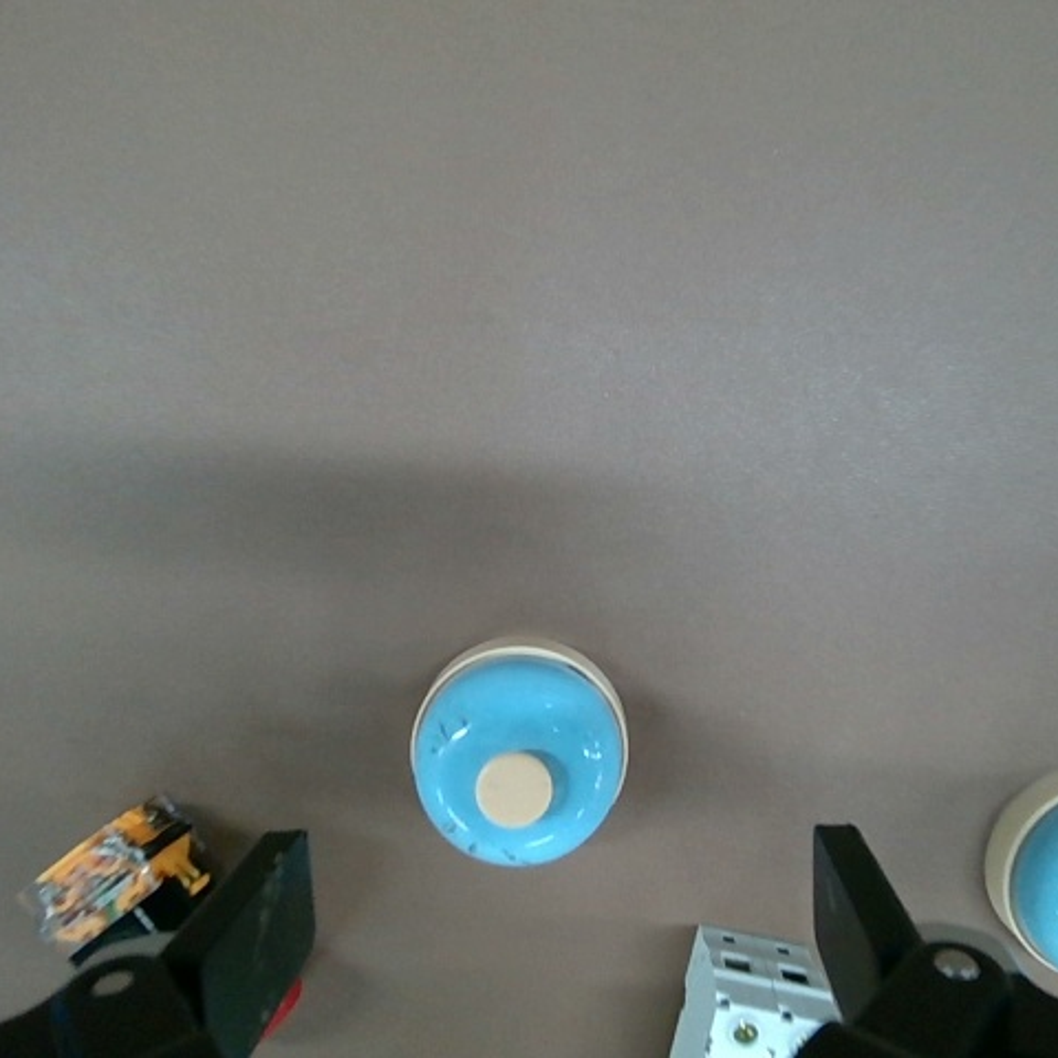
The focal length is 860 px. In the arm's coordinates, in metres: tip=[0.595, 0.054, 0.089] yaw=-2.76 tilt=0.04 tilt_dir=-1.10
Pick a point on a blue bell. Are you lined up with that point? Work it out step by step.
Blue bell: at (516, 754)
Where the gripper would land: (576, 735)
Gap right in the image ≈ -0.015 m
Gap up in the image ≈ -0.003 m
Image right, in the arm's axes = (cos(yaw), sin(yaw)) = (cos(-2.76), sin(-2.76)) = (-0.928, -0.372)
Image up, in the arm's axes = (-sin(yaw), cos(yaw)) = (0.372, -0.928)
Move = gap right × image right + gap up × image up = -0.015 × (-0.928, -0.372) + (-0.003) × (0.372, -0.928) = (0.013, 0.008) m
Target = tip + move = (0.595, 0.054) + (0.013, 0.008) = (0.608, 0.062) m
Distance to move = √(0.013² + 0.008²) = 0.015 m
Lined up (within 0.02 m)? 0.015 < 0.02, so yes
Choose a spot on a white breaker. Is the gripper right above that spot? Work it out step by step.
White breaker: at (759, 1006)
Where the gripper would land: (576, 735)
Gap right in the image ≈ 0.050 m
Gap up in the image ≈ -0.074 m
Image right, in the arm's axes = (cos(yaw), sin(yaw)) = (cos(-2.76), sin(-2.76)) = (-0.928, -0.372)
Image up, in the arm's axes = (-sin(yaw), cos(yaw)) = (0.372, -0.928)
Move = gap right × image right + gap up × image up = 0.050 × (-0.928, -0.372) + (-0.074) × (0.372, -0.928) = (-0.074, 0.050) m
Target = tip + move = (0.595, 0.054) + (-0.074, 0.050) = (0.521, 0.104) m
Distance to move = √((-0.074)² + 0.050²) = 0.089 m
Lined up (within 0.02 m)? 0.089 ≥ 0.02, so no
